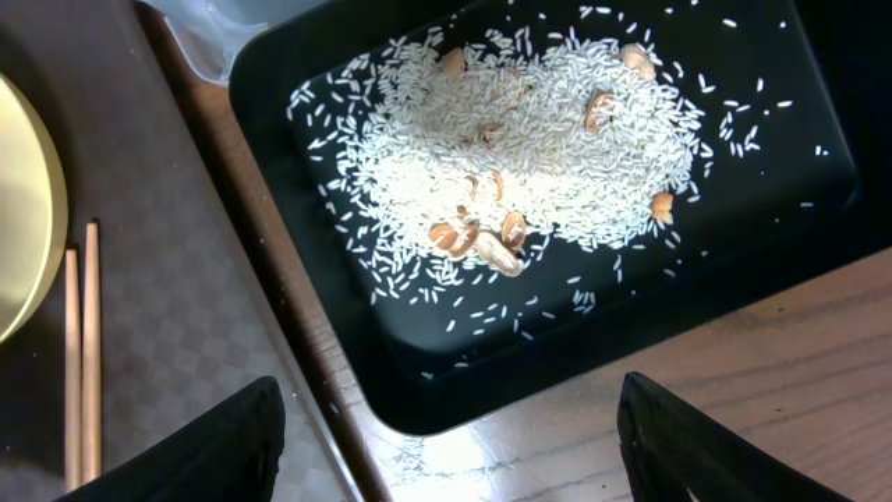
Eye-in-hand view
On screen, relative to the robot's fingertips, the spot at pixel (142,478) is lower.
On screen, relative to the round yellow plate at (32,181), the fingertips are lower.
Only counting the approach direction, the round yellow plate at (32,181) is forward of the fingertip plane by 5.8 inches.
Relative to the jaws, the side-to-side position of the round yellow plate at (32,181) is 8.2 inches to the left.
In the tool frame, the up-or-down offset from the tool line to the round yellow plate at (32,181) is 0.3 inches up.
